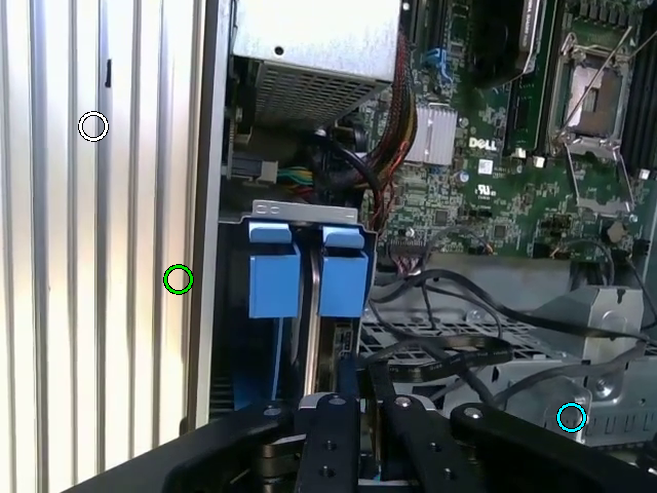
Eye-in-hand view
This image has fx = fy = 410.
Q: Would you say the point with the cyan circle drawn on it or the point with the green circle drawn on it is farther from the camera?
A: The point with the green circle drawn on it.
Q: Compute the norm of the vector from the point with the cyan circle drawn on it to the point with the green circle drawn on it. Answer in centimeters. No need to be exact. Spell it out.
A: Twenty-seven centimetres.
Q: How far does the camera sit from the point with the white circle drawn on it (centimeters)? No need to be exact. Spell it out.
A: Twenty-eight centimetres.
